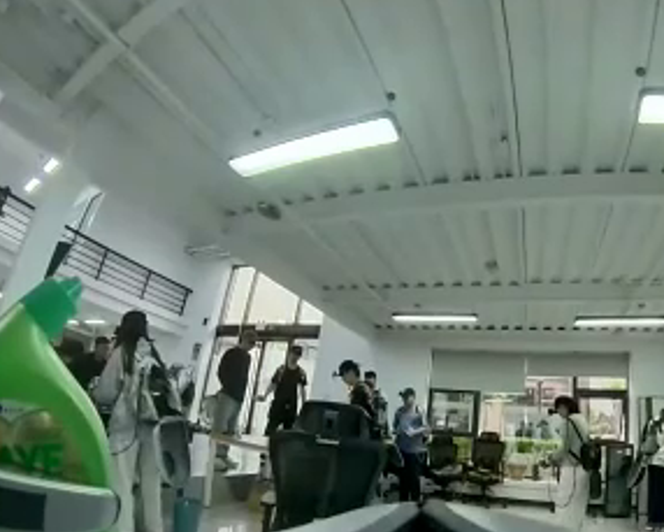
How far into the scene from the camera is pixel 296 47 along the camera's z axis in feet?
6.241

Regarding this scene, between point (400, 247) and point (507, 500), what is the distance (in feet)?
12.896

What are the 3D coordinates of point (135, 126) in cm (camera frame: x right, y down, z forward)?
(-156.8, -112.1, 272.3)

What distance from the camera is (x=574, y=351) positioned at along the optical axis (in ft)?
13.061

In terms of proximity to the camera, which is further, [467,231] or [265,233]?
[265,233]

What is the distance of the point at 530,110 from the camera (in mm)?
1815

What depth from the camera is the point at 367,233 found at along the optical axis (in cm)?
349.9

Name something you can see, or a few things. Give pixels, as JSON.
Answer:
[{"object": "bottle", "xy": [33, 421]}]

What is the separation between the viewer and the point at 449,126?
2130mm

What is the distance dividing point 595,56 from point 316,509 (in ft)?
8.434

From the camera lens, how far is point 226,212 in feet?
12.180

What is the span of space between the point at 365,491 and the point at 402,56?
218.5 centimetres

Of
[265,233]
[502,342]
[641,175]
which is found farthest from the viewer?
[502,342]

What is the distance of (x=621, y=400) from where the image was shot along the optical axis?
11.215ft

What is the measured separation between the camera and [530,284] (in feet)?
12.057

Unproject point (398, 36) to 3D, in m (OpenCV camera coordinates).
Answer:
(0.286, -1.203, 1.699)

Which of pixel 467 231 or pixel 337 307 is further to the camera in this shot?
pixel 337 307

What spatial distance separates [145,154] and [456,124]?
2.544 m
